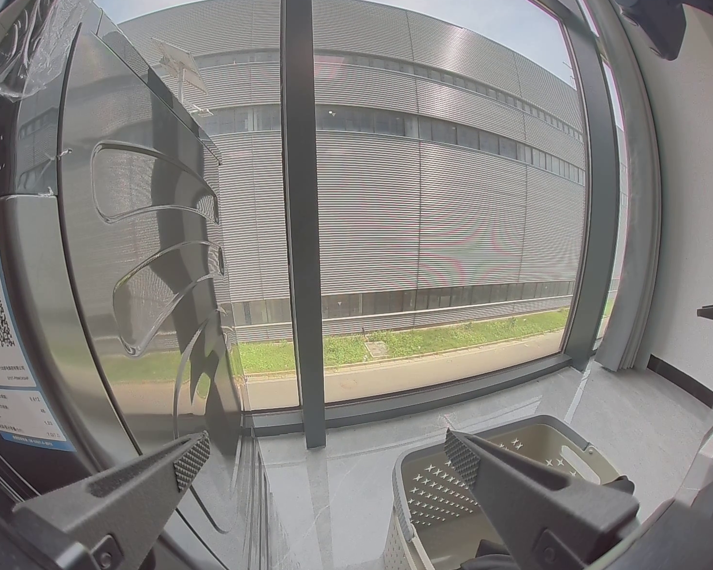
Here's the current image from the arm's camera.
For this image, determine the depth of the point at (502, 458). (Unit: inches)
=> about 2.8 in
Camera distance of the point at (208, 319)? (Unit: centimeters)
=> about 27.8 cm
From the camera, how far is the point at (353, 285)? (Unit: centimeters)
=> about 80.3 cm
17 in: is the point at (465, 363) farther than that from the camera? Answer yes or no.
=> yes
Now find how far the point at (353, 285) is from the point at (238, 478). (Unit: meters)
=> about 0.617 m
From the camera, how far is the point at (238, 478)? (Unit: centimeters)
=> about 28.0 cm
